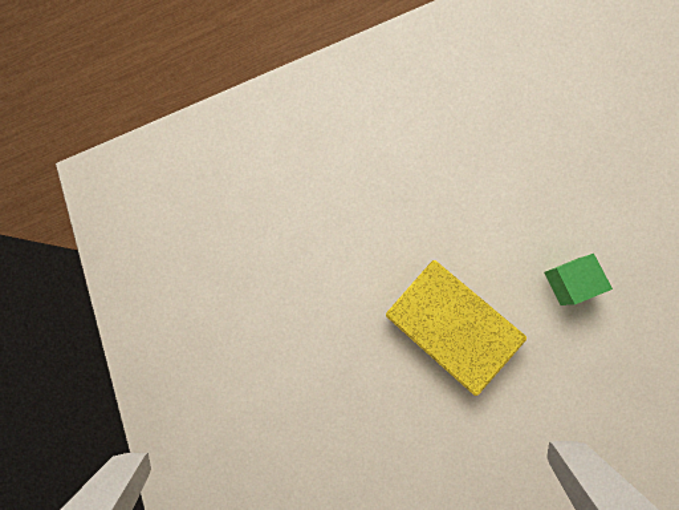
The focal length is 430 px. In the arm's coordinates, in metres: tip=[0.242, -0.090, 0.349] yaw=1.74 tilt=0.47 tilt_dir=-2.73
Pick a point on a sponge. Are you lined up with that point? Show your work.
Sponge: pixel (455, 327)
Where the gripper would land: (386, 348)
Gap right in the image ≈ 0.060 m
Gap up in the image ≈ 0.017 m
Image right, in the arm's axes = (cos(yaw), sin(yaw)) = (cos(1.74), sin(1.74)) = (-0.168, 0.986)
Image up, in the arm's axes = (-sin(yaw), cos(yaw)) = (-0.986, -0.168)
Move = gap right * image right + gap up * image up = 0.060 * (-0.168, 0.986) + 0.017 * (-0.986, -0.168) = (-0.027, 0.056) m
Goal = tip + move = (0.242, -0.090) + (-0.027, 0.056) = (0.215, -0.034) m
Length of the move = sqrt((-0.027)^2 + 0.056^2) = 0.062 m
Lined up (within 0.02 m)? 0.062 >= 0.02, so no
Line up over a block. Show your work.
Block: pixel (578, 280)
Where the gripper would land: (386, 348)
Gap right in the image ≈ 0.158 m
Gap up in the image ≈ 0.052 m
Image right, in the arm's axes = (cos(yaw), sin(yaw)) = (cos(1.74), sin(1.74)) = (-0.168, 0.986)
Image up, in the arm's axes = (-sin(yaw), cos(yaw)) = (-0.986, -0.168)
Move = gap right * image right + gap up * image up = 0.158 * (-0.168, 0.986) + 0.052 * (-0.986, -0.168) = (-0.078, 0.147) m
Goal = tip + move = (0.242, -0.090) + (-0.078, 0.147) = (0.164, 0.057) m
Length of the move = sqrt((-0.078)^2 + 0.147^2) = 0.166 m
Lined up to begin with (within 0.02 m)? 0.166 >= 0.02, so no
